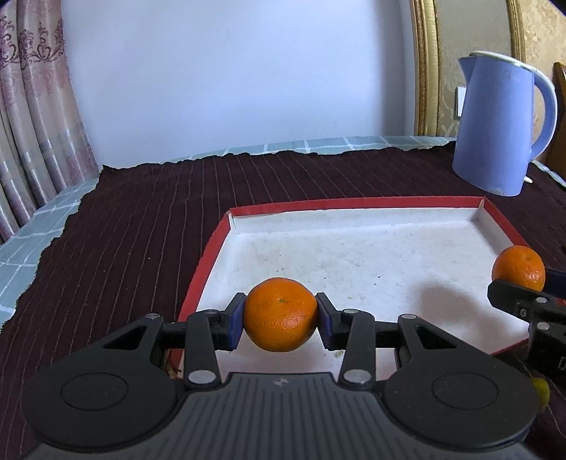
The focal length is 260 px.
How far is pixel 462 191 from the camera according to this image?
13.44 inches

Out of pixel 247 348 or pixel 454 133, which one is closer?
pixel 247 348

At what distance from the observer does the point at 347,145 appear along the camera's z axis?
529 millimetres

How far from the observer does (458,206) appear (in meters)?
0.268

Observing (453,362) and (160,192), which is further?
(160,192)

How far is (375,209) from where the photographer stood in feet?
0.913

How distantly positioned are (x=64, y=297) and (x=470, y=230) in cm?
50.9

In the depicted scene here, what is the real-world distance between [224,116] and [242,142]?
0.108 metres

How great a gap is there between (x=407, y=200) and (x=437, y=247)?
0.062 m

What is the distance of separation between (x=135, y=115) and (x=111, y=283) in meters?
0.796

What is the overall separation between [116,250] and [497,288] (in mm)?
405

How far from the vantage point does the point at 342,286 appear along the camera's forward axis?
0.229 m

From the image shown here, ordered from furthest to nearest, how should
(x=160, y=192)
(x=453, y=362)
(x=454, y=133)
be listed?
(x=454, y=133)
(x=160, y=192)
(x=453, y=362)

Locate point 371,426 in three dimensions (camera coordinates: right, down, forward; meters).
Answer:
(0.019, 0.039, 0.042)

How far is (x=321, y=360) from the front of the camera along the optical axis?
0.572 feet

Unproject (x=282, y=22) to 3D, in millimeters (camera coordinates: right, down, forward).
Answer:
(5, -618, 587)

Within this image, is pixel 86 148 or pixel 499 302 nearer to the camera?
pixel 499 302

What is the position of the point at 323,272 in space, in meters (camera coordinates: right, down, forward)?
(0.040, 0.035, 0.244)

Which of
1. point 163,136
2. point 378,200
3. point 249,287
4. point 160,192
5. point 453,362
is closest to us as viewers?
point 453,362

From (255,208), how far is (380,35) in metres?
0.704

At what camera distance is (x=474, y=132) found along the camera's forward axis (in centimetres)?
32.5

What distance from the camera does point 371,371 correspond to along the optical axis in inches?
2.45

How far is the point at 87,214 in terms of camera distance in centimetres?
41.0
